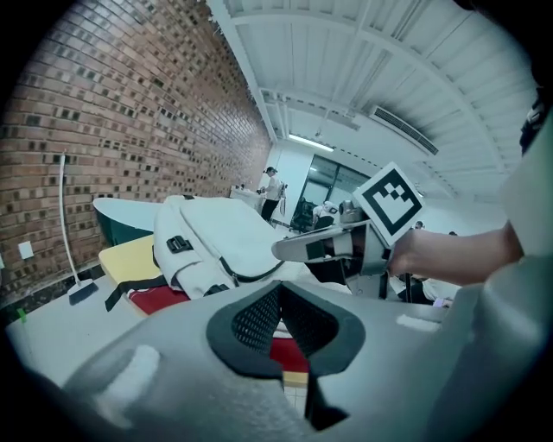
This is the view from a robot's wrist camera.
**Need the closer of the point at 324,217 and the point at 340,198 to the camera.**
Closer: the point at 324,217

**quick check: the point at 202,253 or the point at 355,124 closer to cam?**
The point at 202,253, by the look of it.

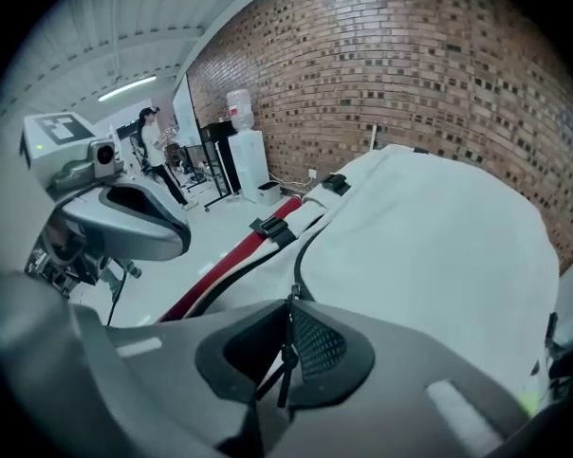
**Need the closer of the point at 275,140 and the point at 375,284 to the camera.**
Closer: the point at 375,284

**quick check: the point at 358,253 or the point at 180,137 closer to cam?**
The point at 358,253, by the look of it.

